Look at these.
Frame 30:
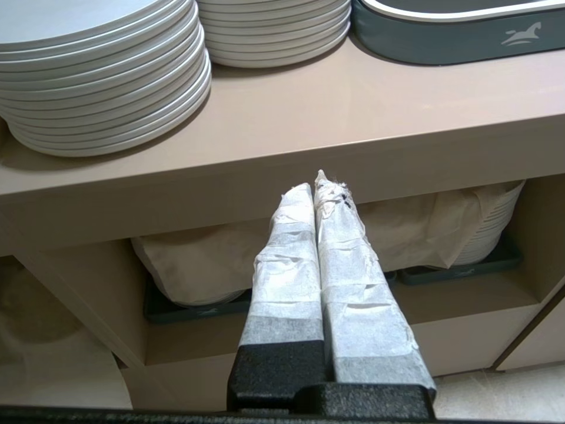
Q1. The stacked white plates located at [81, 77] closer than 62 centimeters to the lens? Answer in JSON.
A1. {"result": true}

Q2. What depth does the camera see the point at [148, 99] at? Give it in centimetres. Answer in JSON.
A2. {"result_cm": 37.0}

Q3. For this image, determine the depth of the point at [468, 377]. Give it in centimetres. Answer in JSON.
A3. {"result_cm": 106.2}

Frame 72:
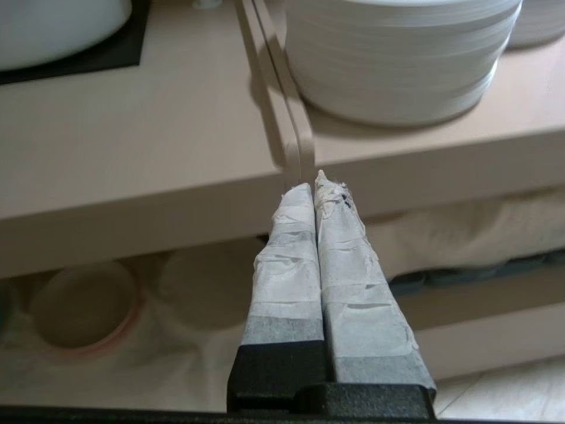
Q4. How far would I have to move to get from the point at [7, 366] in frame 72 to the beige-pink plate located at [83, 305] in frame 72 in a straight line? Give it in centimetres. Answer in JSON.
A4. {"result_cm": 16.1}

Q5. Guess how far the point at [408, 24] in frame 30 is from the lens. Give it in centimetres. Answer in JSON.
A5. {"result_cm": 44.4}

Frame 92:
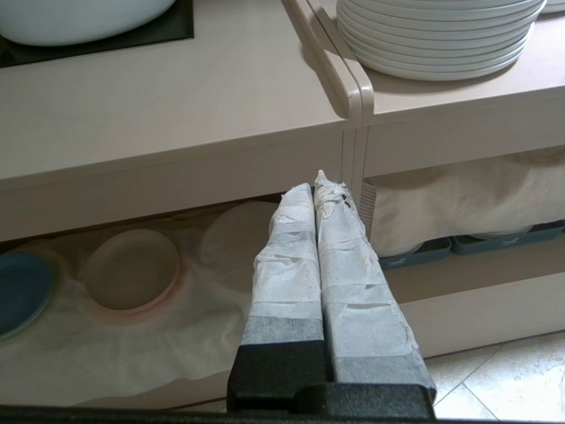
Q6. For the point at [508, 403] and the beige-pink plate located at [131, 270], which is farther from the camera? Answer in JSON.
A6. {"result": "point at [508, 403]"}

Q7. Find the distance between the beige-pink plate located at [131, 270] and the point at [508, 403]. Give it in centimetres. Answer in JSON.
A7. {"result_cm": 102.6}

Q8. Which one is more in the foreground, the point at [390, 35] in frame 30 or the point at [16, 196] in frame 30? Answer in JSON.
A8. {"result": "point at [16, 196] in frame 30"}

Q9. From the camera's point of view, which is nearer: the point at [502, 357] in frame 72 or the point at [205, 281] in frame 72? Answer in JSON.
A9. {"result": "point at [205, 281] in frame 72"}

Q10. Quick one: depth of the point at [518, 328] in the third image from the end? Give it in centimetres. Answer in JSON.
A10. {"result_cm": 86.8}

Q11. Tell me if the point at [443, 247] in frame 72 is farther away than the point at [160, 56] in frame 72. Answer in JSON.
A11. {"result": true}

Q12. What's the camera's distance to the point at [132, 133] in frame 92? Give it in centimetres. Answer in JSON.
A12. {"result_cm": 42.5}

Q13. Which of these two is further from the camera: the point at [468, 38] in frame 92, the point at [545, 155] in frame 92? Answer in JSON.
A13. {"result": "point at [545, 155] in frame 92"}

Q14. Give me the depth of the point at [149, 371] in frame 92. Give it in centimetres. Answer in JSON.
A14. {"result_cm": 76.7}

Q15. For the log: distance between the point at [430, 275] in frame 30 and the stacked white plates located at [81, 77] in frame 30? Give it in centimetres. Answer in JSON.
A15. {"result_cm": 72.4}

